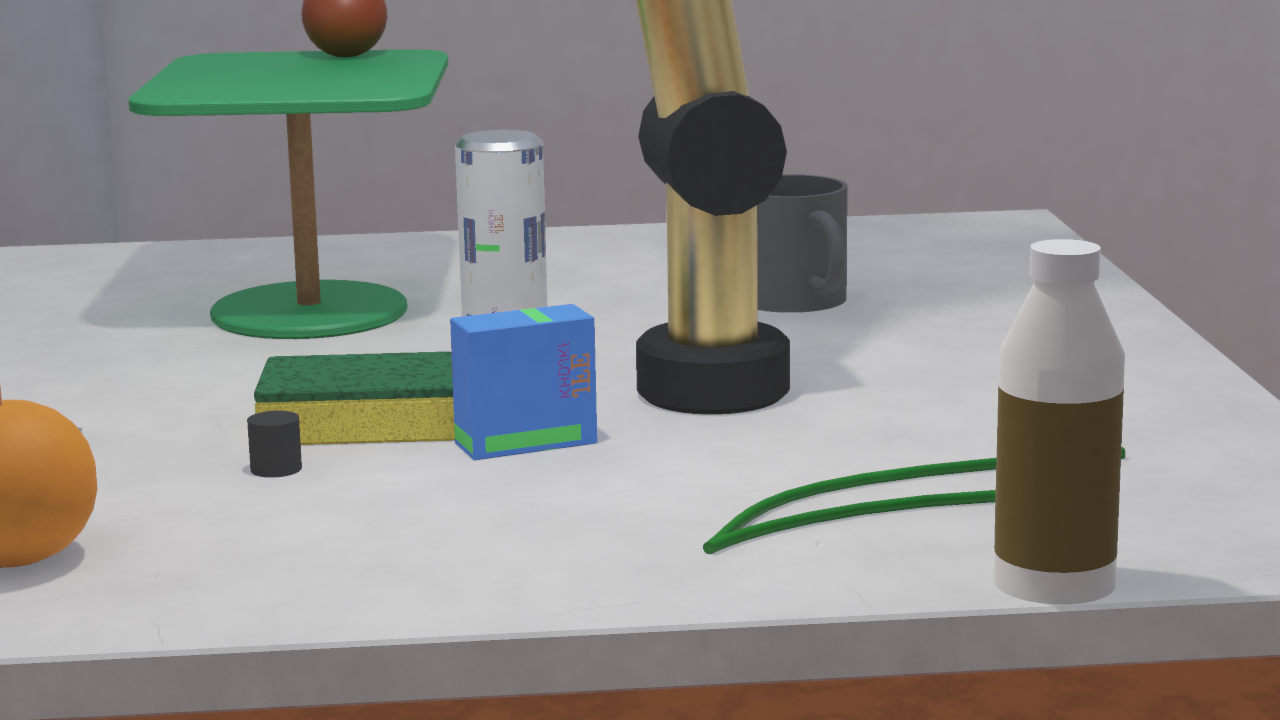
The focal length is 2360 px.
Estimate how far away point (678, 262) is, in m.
1.327
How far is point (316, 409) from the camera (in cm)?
127.9
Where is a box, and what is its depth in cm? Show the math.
Pixel: (524, 381)
Edges: (521, 310), (527, 452)
Apparent span = sqrt((527 - 521)^2 + (452 - 310)^2) = 142 px
True span: about 7.6 cm
Depth = focal length * true span / apparent span = 2360 * 7.6 / 142 = 126.3 cm
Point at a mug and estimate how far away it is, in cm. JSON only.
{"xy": [802, 245], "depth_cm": 152.9}
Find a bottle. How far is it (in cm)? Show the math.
Pixel: (1059, 435)
Edges: (1054, 603), (1065, 239)
Apparent span = sqrt((1065 - 1054)^2 + (603 - 239)^2) = 364 px
True span: about 16.1 cm
Depth = focal length * true span / apparent span = 2360 * 16.1 / 364 = 104.4 cm
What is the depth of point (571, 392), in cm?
126.6
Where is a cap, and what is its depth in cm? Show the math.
Pixel: (274, 444)
Edges: (272, 411), (276, 476)
Apparent span = sqrt((276 - 272)^2 + (476 - 411)^2) = 65 px
True span: about 3.4 cm
Depth = focal length * true span / apparent span = 2360 * 3.4 / 65 = 123.4 cm
